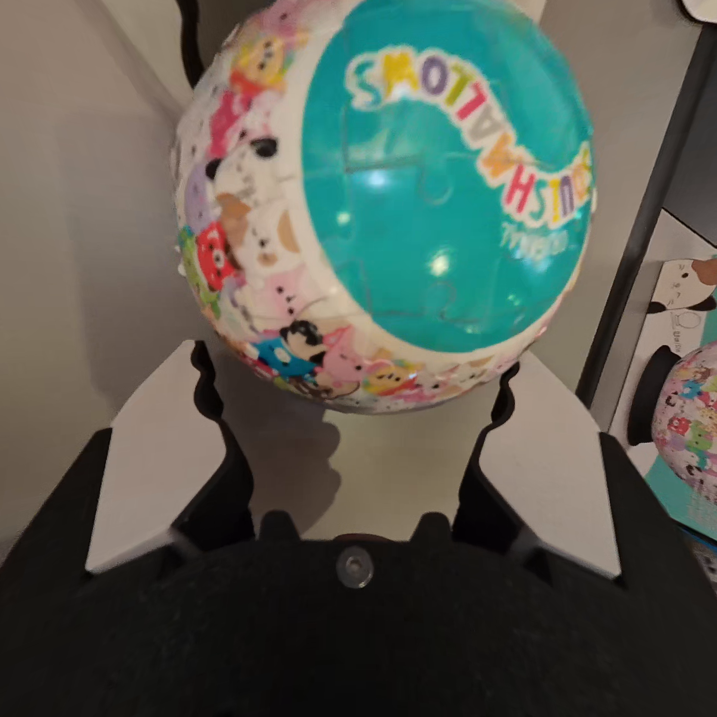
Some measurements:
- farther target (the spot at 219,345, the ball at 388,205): the spot at 219,345
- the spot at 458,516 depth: 21.1 cm
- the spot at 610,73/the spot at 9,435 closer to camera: the spot at 9,435
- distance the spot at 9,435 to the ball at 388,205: 18.5 cm
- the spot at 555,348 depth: 22.6 cm
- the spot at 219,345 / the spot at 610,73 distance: 30.7 cm
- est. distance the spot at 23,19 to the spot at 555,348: 32.0 cm
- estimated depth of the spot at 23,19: 11.3 cm
